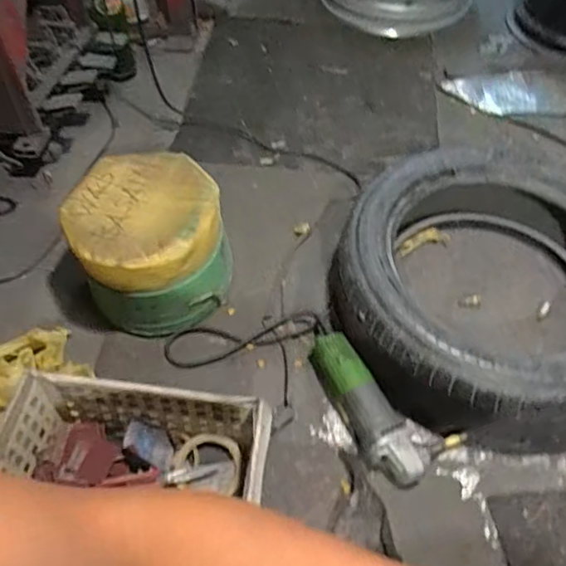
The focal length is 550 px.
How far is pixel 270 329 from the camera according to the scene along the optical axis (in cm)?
94.4

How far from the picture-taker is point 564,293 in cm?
97.7

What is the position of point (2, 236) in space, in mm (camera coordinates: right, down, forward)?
(-581, -95, 1133)

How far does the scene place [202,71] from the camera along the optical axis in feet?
5.19

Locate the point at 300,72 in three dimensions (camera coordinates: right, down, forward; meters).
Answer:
(0.050, -0.592, 1.544)

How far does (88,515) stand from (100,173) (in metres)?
0.75

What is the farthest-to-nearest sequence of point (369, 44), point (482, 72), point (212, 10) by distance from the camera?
point (212, 10) > point (369, 44) > point (482, 72)

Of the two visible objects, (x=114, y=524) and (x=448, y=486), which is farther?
(x=448, y=486)

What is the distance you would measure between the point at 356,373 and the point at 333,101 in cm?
82.3

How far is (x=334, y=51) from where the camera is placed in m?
1.59

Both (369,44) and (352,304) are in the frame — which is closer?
(352,304)

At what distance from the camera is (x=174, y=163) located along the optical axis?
3.070 feet

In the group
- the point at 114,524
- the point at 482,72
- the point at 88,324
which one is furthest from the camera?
the point at 482,72

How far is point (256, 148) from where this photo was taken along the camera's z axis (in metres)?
1.30

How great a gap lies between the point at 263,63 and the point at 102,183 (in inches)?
30.38

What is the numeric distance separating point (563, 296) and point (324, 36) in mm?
1094

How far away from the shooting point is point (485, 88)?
4.402ft

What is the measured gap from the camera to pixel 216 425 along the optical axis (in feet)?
2.61

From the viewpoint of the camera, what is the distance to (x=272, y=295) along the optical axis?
99.4 centimetres

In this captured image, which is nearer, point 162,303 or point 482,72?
point 162,303

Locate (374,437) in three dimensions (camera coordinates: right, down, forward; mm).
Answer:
(130, 219, 774)

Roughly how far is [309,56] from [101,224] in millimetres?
1017

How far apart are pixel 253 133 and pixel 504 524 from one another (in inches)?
38.12
